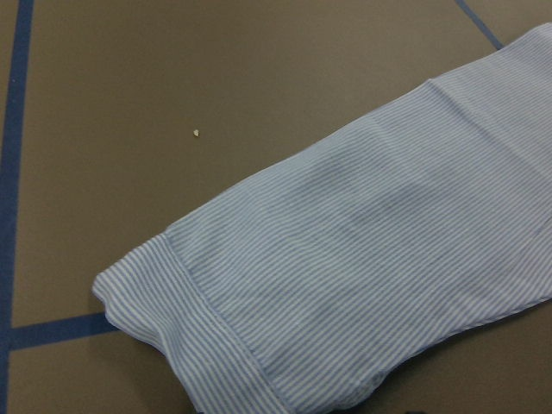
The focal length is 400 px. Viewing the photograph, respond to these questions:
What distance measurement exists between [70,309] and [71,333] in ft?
0.037

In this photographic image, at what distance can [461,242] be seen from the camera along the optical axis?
9.52 inches

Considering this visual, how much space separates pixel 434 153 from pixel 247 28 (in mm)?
177

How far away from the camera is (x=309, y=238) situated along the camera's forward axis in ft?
0.732

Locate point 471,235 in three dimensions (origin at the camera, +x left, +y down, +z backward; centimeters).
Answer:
(-12.0, 1.6, -24.7)

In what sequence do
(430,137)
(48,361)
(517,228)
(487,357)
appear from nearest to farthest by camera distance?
(48,361) < (487,357) < (517,228) < (430,137)

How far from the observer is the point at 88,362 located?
17.3 cm

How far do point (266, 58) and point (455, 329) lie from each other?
228 mm

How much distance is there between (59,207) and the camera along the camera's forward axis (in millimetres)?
210

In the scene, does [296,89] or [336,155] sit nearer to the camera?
[336,155]

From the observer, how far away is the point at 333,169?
256mm

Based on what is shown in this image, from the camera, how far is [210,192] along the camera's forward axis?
23.2 centimetres

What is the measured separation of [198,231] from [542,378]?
0.194m

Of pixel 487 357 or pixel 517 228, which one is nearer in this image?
pixel 487 357

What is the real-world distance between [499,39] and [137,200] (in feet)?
1.222

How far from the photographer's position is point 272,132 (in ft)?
0.873

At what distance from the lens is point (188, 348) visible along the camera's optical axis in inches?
6.81

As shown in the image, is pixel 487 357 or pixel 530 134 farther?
pixel 530 134

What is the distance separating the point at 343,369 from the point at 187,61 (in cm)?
23.0

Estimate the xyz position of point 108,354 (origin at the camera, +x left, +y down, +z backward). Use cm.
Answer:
(7.4, 6.4, -17.6)

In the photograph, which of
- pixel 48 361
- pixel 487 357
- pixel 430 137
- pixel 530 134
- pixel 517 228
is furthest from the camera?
pixel 530 134

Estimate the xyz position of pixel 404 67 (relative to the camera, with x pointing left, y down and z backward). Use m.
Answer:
(-0.106, -0.118, -0.333)

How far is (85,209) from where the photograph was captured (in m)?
0.212
